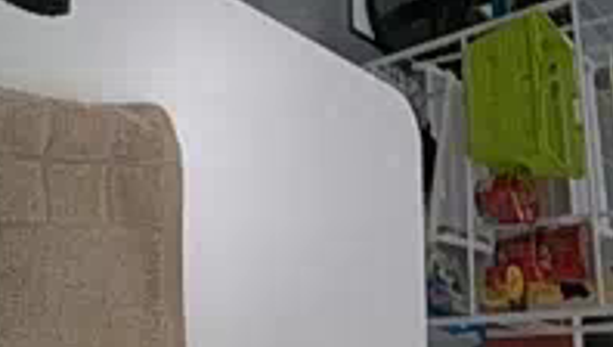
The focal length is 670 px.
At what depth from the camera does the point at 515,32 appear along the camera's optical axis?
1.502m

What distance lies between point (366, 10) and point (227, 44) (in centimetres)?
171.1

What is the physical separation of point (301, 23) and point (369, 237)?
1403 millimetres

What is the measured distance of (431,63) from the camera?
6.658 ft

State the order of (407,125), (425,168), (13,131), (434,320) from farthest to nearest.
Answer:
(425,168) > (434,320) > (407,125) > (13,131)

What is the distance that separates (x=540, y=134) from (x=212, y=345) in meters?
1.211

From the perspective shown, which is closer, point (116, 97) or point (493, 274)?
point (116, 97)

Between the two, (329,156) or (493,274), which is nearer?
(329,156)

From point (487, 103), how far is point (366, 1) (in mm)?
680

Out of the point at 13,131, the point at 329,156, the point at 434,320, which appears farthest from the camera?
the point at 434,320

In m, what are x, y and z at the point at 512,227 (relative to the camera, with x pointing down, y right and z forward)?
(0.124, 0.472, 1.511)

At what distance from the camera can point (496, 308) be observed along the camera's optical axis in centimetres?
144.5

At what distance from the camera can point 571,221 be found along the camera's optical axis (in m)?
1.633

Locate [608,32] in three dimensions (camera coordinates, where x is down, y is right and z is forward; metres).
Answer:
(-0.427, 0.915, 1.994)

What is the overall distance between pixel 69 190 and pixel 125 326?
6.6cm

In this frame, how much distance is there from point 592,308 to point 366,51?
3.444 ft

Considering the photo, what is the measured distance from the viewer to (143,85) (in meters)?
0.341

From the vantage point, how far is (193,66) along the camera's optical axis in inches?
14.50

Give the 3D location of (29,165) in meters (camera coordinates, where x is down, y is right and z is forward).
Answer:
(-0.003, -0.115, 0.285)

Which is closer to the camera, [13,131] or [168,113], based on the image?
[13,131]

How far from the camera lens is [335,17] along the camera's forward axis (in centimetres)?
191.6

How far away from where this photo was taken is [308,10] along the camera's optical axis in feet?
5.980

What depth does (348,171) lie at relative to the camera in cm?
45.6
